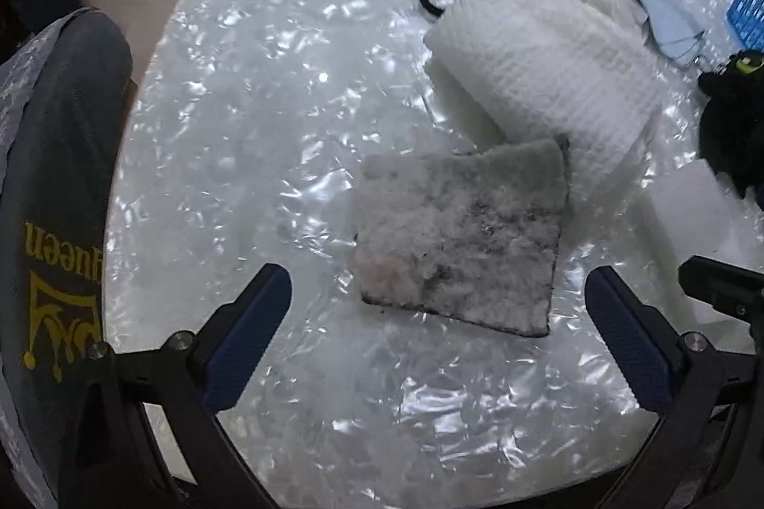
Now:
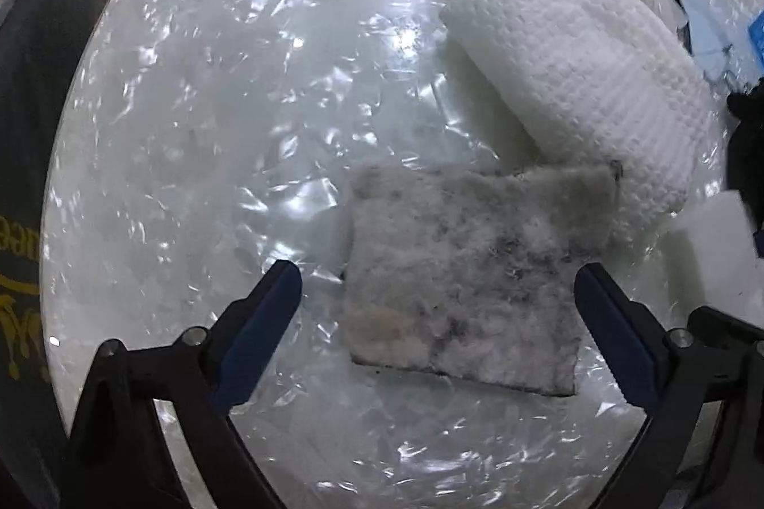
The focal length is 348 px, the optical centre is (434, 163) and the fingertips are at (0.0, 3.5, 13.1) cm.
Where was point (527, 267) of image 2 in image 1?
[498, 225]
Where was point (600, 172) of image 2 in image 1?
[546, 144]
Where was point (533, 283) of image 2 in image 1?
[505, 237]
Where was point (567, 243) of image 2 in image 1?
[530, 204]
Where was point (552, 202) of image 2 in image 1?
[513, 171]
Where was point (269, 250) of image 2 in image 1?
[302, 224]
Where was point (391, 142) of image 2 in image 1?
[392, 140]
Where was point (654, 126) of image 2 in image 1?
[599, 105]
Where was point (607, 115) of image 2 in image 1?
[554, 100]
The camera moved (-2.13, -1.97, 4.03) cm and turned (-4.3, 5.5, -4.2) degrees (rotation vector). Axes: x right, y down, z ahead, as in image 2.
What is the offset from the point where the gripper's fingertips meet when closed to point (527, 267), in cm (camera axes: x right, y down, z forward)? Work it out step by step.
Same point in image 1: (498, 225)
Lens distortion: small
With the camera's turn undone = (498, 225) rotated by (4.3, -5.5, 4.2) degrees = (460, 201)
Shift in x = 460 - 527 = -67 px
Pixels from centre = 460 - 434 = 26 px
Depth = (focal length × move right - pixels from centre × move ahead) / shift = (348 × (-2.13) - 26 × 4.03) / (-67) = (-741.24 - 104.78) / (-67) = -846.02 / (-67) = 12.6 cm
Right of the camera ≈ 3.6 cm
Down from the camera ≈ 4.0 cm
Offset = (right, down, depth) - fingertips = (3.6, 4.0, 12.6) - (0.0, 3.5, 13.1) = (3.6, 0.5, -0.5) cm
Between the fingers? maybe
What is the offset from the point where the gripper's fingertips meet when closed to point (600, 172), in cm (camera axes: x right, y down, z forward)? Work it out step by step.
Same point in image 1: (546, 144)
Lens distortion: too large to triangulate
Depth by eye ≈ 11.5 cm
Right of the camera ≈ 6.0 cm
Down from the camera ≈ 0.3 cm
Offset = (right, down, depth) - fingertips = (6.0, 0.3, 11.5) - (0.0, 3.5, 13.1) = (6.0, -3.2, -1.6) cm
Between the fingers? no
